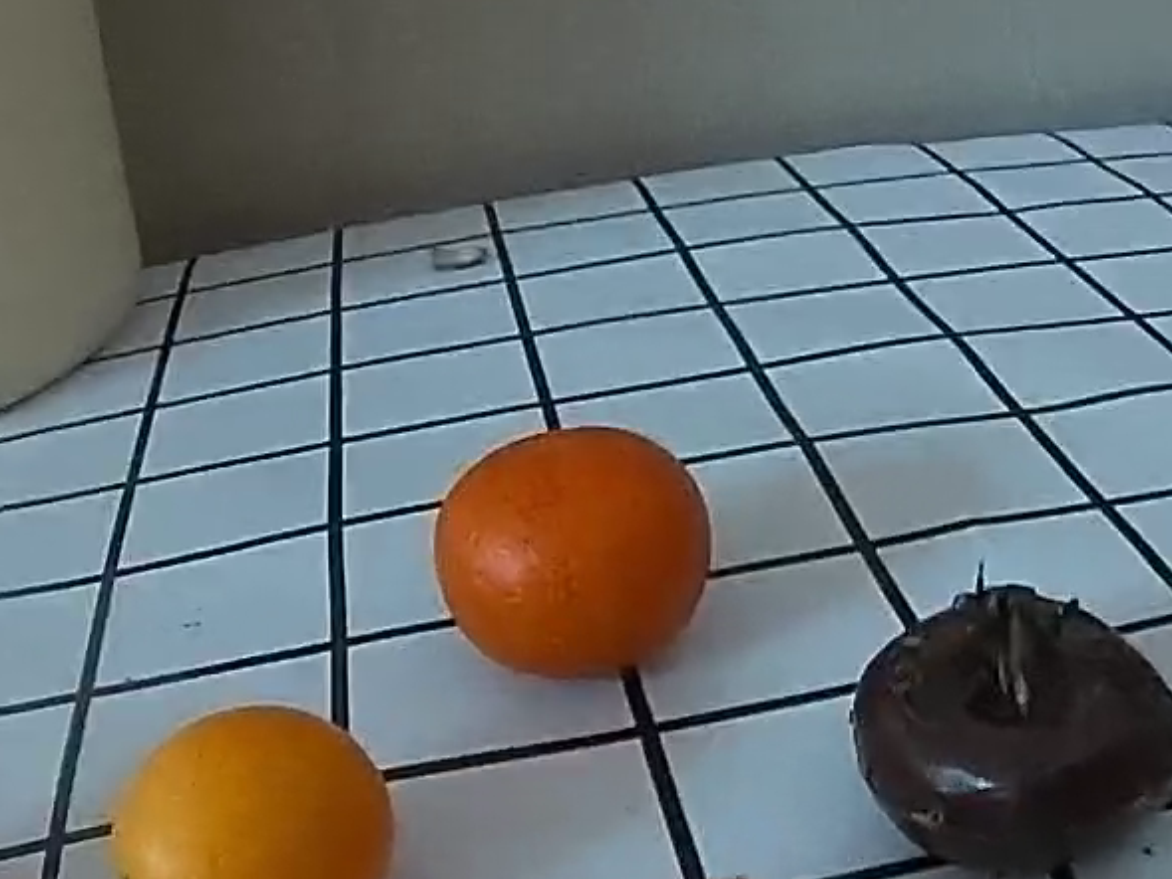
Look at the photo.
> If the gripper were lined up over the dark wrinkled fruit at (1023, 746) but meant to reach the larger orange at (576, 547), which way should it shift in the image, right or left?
left
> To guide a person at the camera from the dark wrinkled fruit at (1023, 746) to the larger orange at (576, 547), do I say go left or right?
left
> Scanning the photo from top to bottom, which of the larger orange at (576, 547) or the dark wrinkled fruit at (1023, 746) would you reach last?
the dark wrinkled fruit
